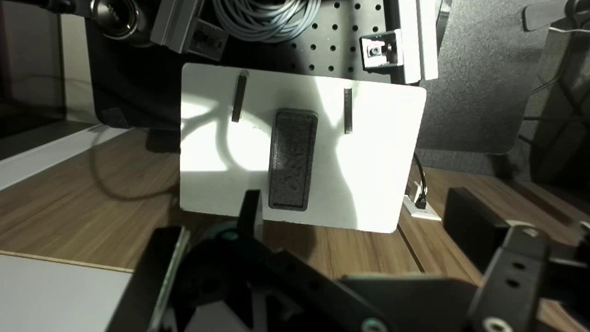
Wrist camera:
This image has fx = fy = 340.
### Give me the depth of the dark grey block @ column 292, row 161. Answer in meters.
Estimated at 0.430 meters.

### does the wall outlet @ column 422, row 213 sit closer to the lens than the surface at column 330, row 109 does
No.

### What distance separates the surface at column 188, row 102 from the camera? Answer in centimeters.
43.8 centimeters or so.

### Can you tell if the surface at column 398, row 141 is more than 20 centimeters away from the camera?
Yes.

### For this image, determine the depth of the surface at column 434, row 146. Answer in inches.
Maybe 19.4 inches.

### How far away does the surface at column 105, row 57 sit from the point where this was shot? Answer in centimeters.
The camera is 46.5 centimeters from the surface at column 105, row 57.

